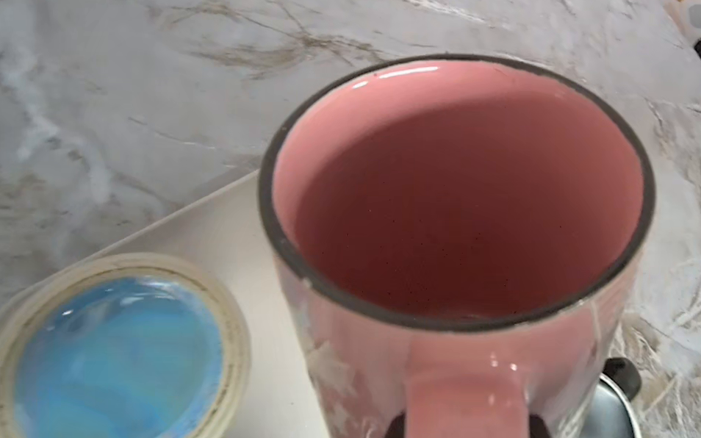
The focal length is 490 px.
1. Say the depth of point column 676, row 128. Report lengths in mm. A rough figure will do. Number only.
493
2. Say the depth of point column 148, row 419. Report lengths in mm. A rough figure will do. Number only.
215
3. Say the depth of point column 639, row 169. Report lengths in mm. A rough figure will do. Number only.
101
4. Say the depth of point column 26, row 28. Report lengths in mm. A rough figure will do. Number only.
366
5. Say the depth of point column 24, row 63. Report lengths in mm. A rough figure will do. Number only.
360
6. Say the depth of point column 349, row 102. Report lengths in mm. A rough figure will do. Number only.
133
